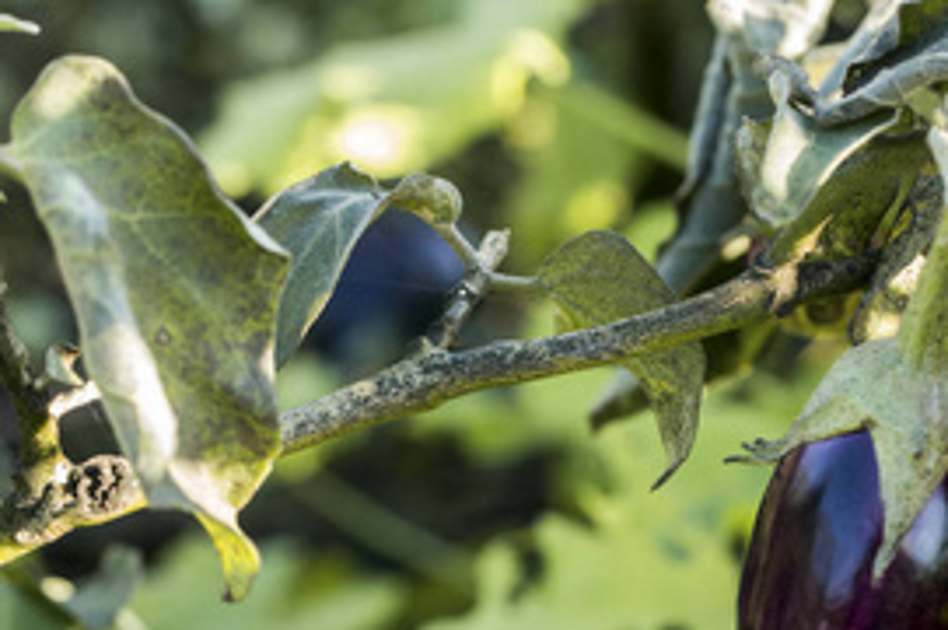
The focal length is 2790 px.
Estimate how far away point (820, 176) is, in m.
0.741
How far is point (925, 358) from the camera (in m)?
0.734
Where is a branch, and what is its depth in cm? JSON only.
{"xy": [561, 348], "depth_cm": 74.9}
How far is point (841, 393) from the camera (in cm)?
74.6
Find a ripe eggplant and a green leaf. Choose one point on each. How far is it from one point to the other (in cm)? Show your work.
Ripe eggplant: pixel (858, 617), depth ≈ 75.3 cm
Green leaf: pixel (159, 299), depth ≈ 68.3 cm
Gap across the image ≈ 19.8 cm
Depth gap = 75.3 − 68.3 = 7.0 cm
Total distance = √(gap across the image² + depth gap²) = √(19.8² + 7.0²) = 21.0 cm
